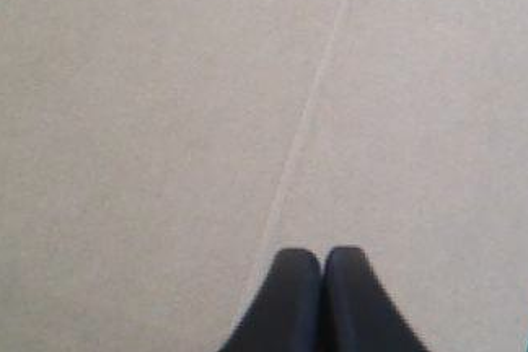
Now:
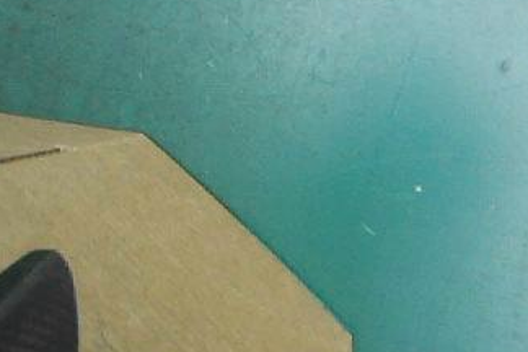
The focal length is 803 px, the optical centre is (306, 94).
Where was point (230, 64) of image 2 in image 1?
out of view
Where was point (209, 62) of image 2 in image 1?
out of view
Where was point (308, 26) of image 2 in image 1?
out of view
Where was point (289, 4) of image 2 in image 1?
out of view
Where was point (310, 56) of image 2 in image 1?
out of view
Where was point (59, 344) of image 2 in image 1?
on the gripper
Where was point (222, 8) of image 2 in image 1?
out of view
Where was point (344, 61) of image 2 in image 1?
out of view
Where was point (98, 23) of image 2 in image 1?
out of view
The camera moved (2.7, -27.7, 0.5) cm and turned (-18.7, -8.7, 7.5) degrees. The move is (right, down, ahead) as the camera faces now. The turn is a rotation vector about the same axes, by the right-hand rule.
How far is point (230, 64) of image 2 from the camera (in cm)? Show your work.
Match in image 1: out of view, so can't triangulate
Estimated depth ≈ 28.6 cm
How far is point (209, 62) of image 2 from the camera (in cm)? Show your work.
Match in image 1: out of view, so can't triangulate
Estimated depth ≈ 28.7 cm
